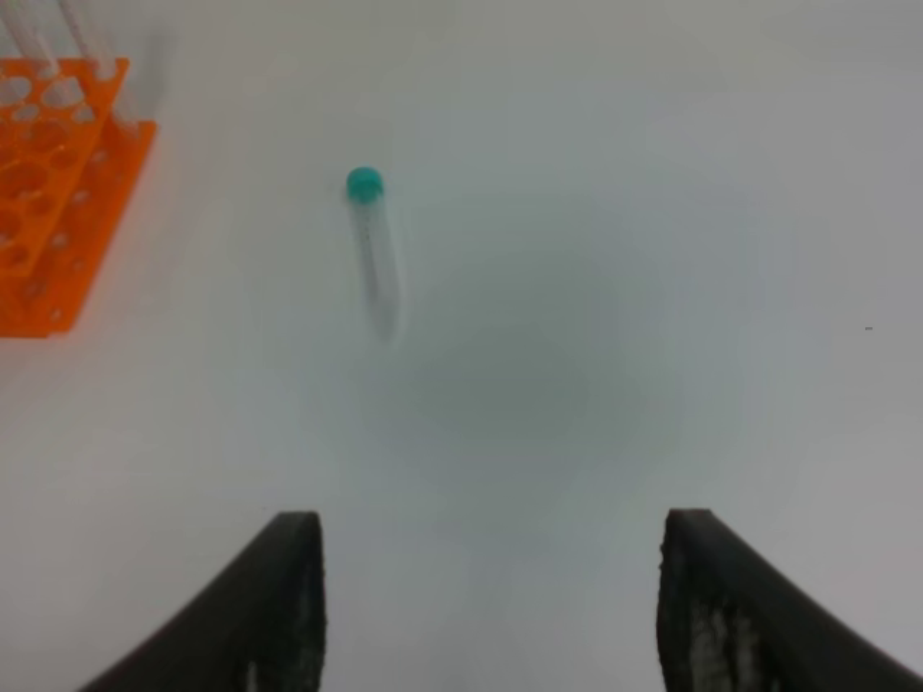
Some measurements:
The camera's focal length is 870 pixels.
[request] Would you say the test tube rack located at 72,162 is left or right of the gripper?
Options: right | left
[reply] left
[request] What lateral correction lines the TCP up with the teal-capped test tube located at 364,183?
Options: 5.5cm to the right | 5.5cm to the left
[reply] 5.5cm to the left
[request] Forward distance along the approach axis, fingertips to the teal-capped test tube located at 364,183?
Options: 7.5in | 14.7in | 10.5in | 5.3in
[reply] 14.7in
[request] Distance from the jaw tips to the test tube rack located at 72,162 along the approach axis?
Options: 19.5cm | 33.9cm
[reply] 33.9cm
